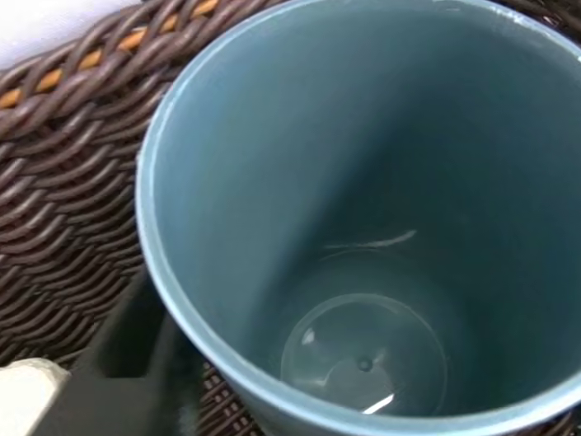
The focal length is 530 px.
1. In the actual world, point (344, 325) is how far from point (31, 341)? Give it in m. Round it.
Approximately 0.11 m.
2. At what distance from the camera does point (72, 119) appear? Give it in m. Round it.
Close to 0.14 m.
3. Depth to point (88, 123), please. Give it in m. Round it.
0.14 m.
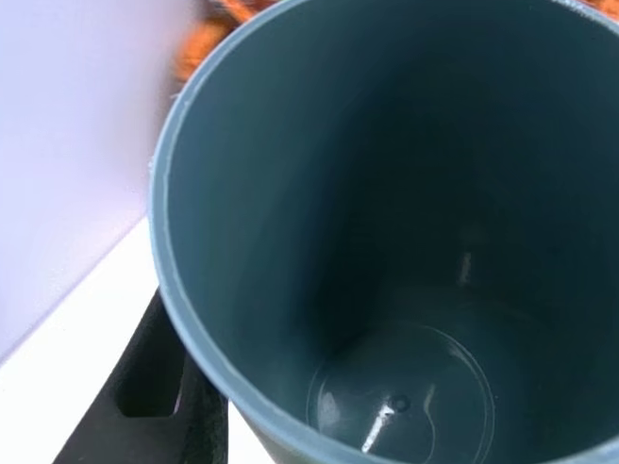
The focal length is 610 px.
4. In the actual world, point (458, 405) is how far from point (331, 83)? Give it in m. Round it.
Approximately 0.09 m.
5. At what distance from the camera does point (331, 83) appear? Give it in m. Round it.
Close to 0.10 m.
6. Depth to point (265, 319), please. Give it in m. Round it.
0.12 m.
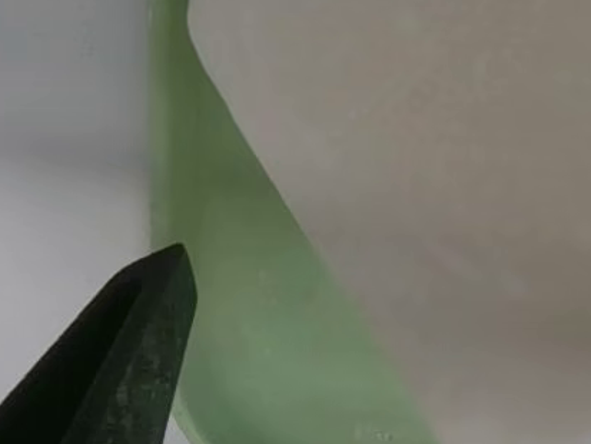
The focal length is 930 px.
7. In the actual world, point (136, 365) is how far from the white soap-like block @ (491, 132)? Give it in m. Round it.
Approximately 0.05 m.
8. At what distance from the camera does point (334, 290) appear? Give it in m. Round it.
Close to 0.16 m.
9. Depth to point (548, 56), please. Give it in m. Round it.
0.12 m.
